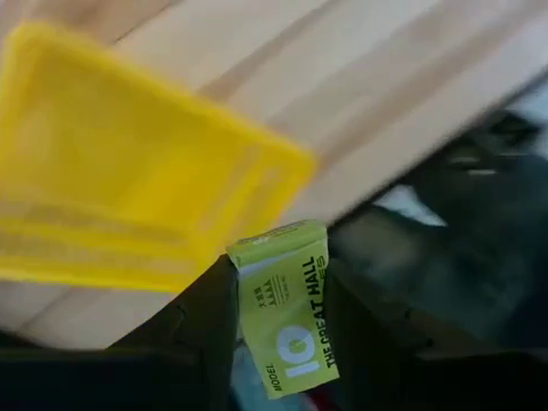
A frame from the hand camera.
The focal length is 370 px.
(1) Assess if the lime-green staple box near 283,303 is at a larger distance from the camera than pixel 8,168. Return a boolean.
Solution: false
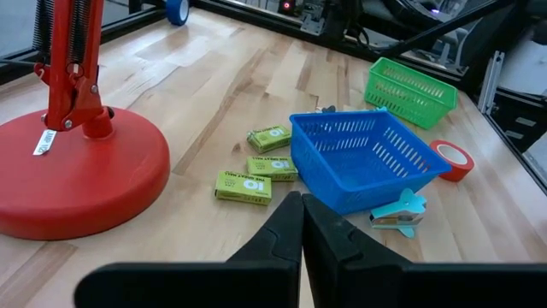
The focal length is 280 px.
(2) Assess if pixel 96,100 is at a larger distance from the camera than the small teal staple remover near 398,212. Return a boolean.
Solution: false
